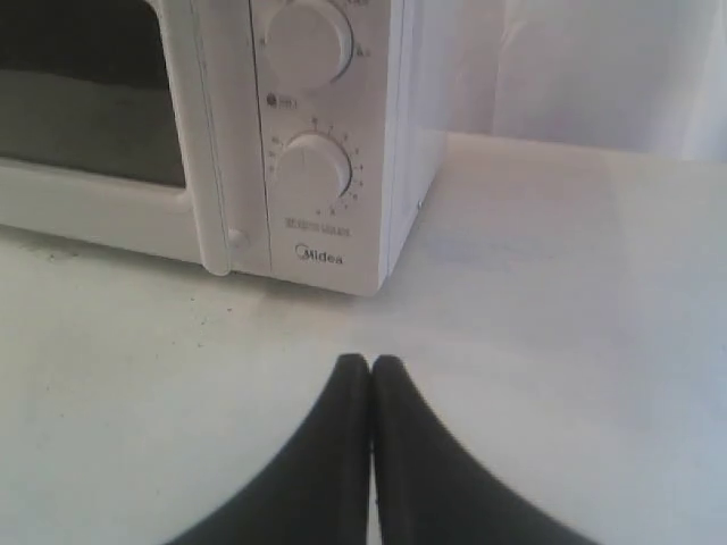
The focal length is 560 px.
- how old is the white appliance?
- can't tell its age from a photo
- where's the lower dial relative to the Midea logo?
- above the logo
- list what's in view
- white microwave, pale tabletop, dark gripper fingers
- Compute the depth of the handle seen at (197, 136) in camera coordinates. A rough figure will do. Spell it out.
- Thirty-four centimetres.
